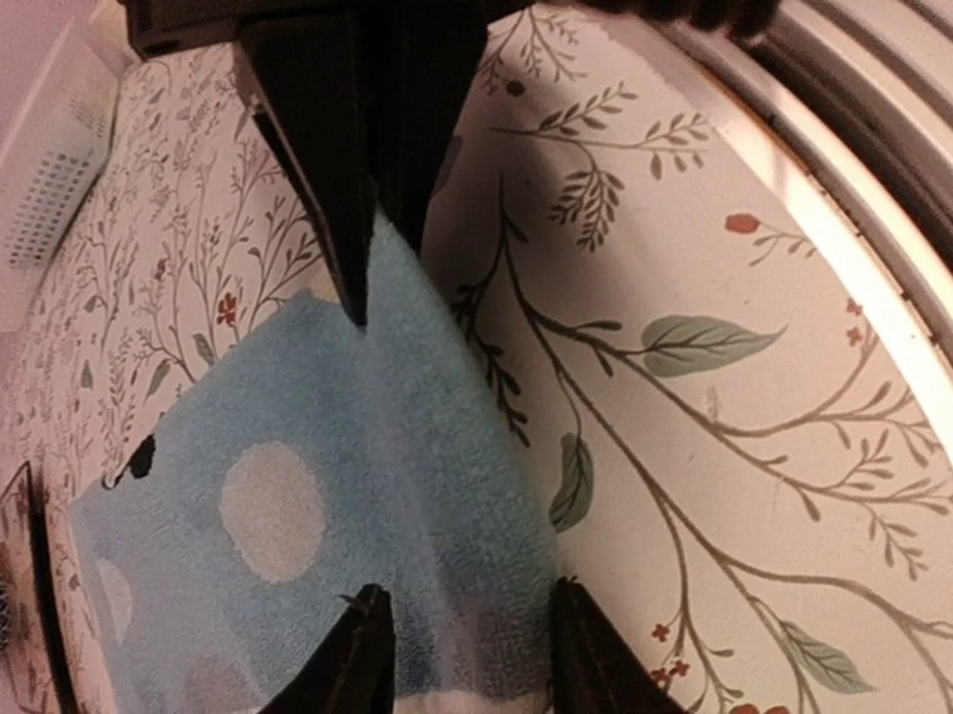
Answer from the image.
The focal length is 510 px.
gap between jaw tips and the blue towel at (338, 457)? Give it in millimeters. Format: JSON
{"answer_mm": 62}
